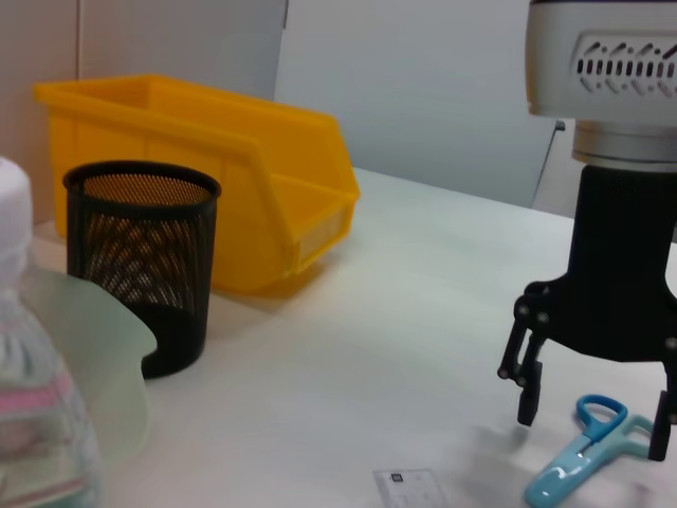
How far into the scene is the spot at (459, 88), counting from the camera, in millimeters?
The camera is 872 mm from the spot at (459, 88).
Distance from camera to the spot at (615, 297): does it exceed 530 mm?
No
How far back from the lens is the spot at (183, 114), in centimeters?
Roughly 57.4 cm.
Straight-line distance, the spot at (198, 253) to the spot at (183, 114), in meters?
Roughly 0.257 m in a straight line.
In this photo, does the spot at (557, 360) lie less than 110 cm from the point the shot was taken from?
Yes
